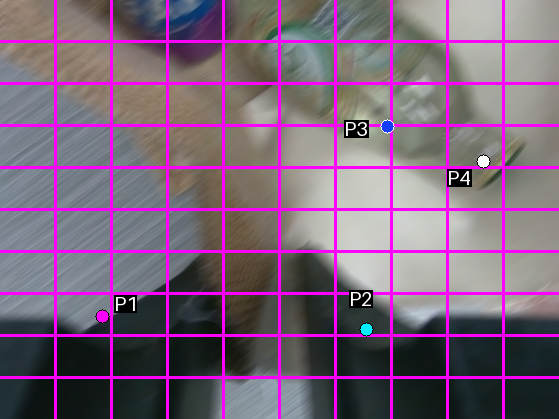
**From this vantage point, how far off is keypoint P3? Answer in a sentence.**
Along the camera's viewing axis, keypoint P3 is 8.1 inches out.

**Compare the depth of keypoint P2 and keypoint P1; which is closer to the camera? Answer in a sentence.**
From the camera's viewpoint, the closer of keypoint P2 and keypoint P1 is keypoint P2.

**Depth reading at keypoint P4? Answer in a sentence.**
The z-distance from the camera to keypoint P4 is 7.8 inches.

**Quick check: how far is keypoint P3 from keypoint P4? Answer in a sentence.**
The segment joining keypoint P3 and keypoint P4 has a length of 1.9 inches.

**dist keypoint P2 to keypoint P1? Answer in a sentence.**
The actual distance between keypoint P2 and keypoint P1 is close to 9.5 inches.

